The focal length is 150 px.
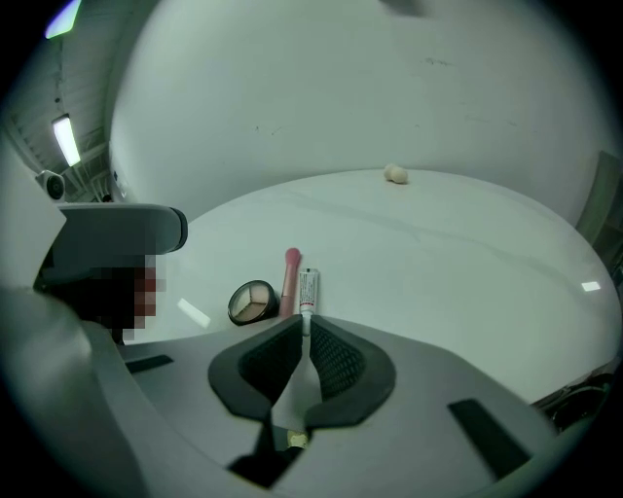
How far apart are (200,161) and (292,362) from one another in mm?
934

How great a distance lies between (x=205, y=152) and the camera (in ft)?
1.859

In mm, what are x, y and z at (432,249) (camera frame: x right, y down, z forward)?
(151, 6, 151)

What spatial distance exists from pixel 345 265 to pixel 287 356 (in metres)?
0.112

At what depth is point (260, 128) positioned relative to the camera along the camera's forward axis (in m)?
0.444

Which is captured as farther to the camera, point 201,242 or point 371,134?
point 371,134

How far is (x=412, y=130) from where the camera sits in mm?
311

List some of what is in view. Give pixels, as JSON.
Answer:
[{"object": "compact", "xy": [252, 303]}, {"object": "tube", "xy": [308, 289]}]

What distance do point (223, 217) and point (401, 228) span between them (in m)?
0.430

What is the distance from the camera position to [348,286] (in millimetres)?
146

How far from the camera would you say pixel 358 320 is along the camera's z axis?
0.123 m

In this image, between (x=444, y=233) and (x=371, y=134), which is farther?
(x=371, y=134)

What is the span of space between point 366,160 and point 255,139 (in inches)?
16.35

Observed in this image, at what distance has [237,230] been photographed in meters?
0.292

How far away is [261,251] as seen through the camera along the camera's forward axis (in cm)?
21.5

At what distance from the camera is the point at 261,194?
1.520 ft

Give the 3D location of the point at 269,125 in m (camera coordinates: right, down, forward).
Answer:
(-0.144, -0.423, 0.430)

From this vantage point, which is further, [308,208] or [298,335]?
[308,208]
